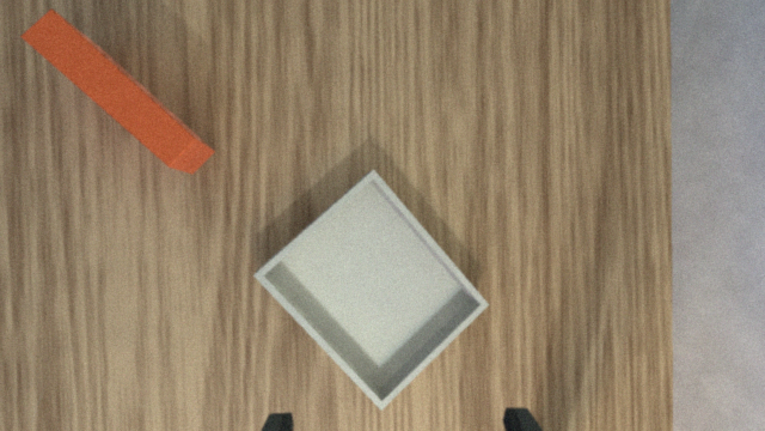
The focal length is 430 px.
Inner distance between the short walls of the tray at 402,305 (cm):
15.9
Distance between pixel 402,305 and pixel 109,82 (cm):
30.5
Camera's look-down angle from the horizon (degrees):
79
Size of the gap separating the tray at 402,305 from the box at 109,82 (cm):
10.3
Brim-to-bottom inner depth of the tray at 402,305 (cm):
2.4
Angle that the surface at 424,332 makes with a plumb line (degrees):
89
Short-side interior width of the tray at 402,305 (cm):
12.9
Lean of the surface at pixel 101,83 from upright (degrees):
90
